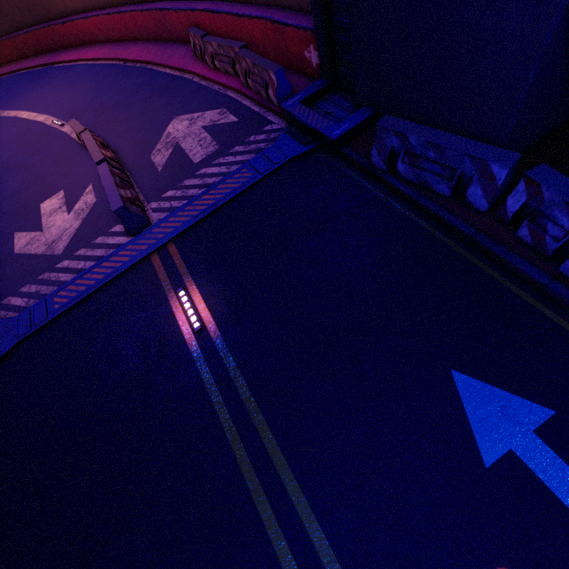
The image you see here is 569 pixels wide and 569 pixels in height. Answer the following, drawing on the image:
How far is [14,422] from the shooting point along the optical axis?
579 cm

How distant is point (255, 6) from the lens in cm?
946

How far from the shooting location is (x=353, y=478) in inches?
151

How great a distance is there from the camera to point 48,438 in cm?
540

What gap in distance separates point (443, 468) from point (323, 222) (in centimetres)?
458

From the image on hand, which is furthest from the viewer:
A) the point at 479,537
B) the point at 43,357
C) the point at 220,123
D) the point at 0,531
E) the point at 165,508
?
the point at 220,123

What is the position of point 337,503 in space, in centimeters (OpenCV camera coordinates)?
(70, 289, 376)

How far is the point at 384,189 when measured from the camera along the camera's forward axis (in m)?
6.07

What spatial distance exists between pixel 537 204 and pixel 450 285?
1.63m

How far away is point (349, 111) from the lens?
24.2ft

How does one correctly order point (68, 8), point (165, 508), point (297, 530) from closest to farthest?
point (297, 530), point (165, 508), point (68, 8)

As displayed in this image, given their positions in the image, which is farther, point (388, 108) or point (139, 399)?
point (388, 108)

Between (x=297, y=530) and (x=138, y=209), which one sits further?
(x=138, y=209)

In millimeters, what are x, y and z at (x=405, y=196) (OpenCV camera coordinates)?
(2444, -1764, 5730)

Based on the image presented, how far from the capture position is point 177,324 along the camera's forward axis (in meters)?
5.86

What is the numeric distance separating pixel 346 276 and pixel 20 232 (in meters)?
10.7

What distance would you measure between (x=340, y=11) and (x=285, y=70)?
345 cm

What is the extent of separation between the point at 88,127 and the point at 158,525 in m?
14.4

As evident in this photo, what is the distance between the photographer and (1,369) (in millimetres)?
6609

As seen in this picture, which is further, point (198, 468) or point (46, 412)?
point (46, 412)

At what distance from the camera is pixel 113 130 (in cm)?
1122

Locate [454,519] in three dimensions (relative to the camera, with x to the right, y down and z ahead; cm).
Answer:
(203, 280, 339)

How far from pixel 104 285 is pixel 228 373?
167 inches
